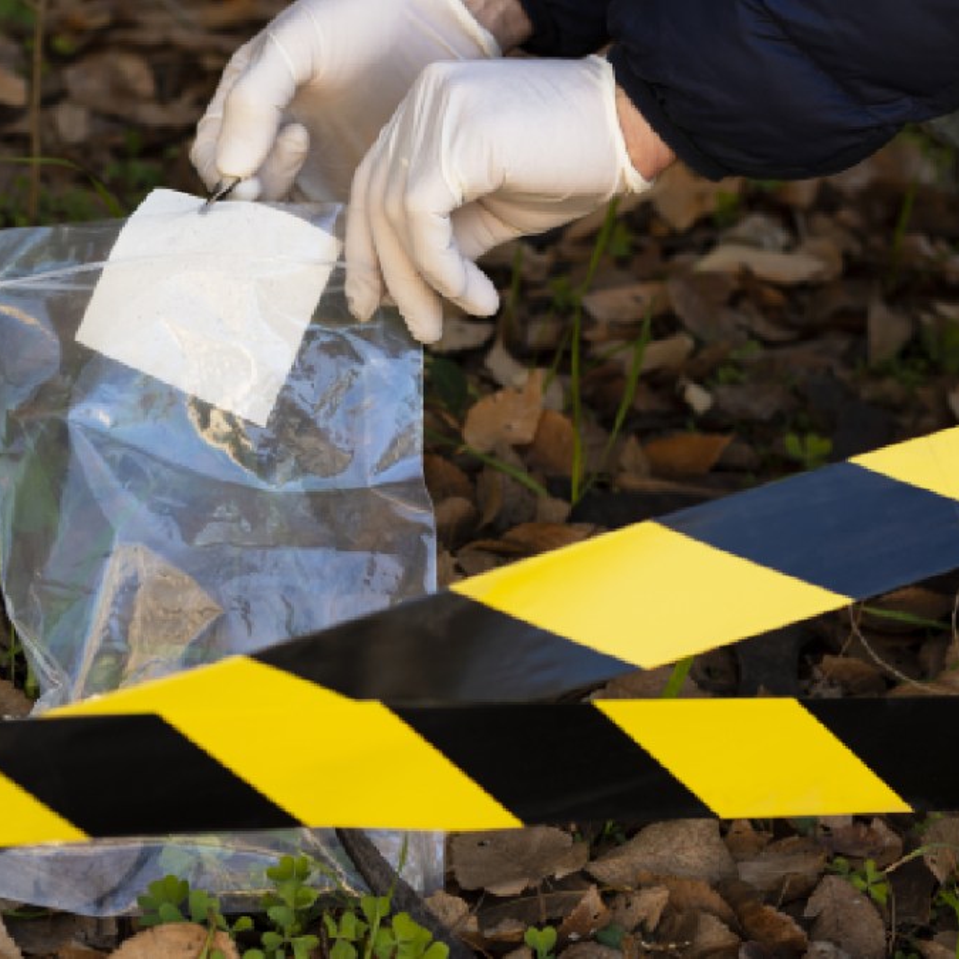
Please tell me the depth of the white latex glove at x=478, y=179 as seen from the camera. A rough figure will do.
42 inches
